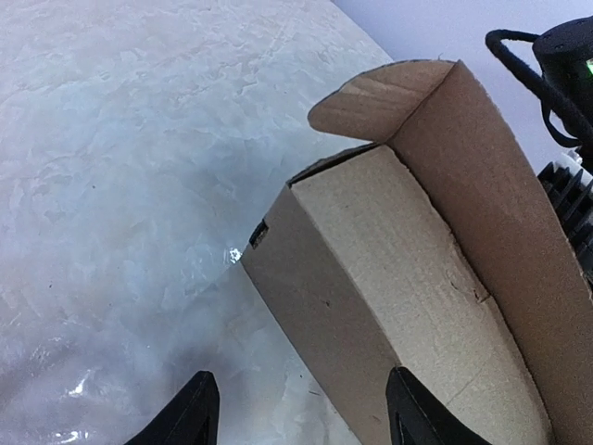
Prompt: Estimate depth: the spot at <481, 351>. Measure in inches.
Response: Approx. 4.9 inches

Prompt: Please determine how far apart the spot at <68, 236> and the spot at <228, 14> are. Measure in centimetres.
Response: Approx. 28.9 centimetres

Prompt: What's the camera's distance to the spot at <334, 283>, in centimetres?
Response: Approx. 12.2 centimetres

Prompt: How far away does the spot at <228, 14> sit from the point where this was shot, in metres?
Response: Approx. 0.302 metres

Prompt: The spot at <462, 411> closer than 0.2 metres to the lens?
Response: Yes

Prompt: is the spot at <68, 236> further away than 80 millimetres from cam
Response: Yes

